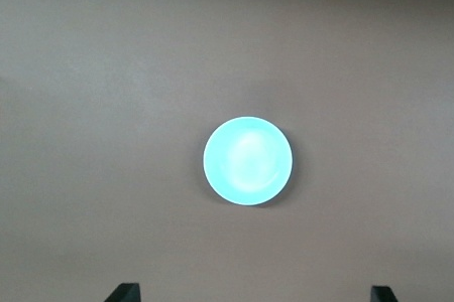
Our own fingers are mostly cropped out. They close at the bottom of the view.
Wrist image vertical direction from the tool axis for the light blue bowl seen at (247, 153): up
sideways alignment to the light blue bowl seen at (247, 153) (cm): left: 3.9
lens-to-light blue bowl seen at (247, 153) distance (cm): 56.6
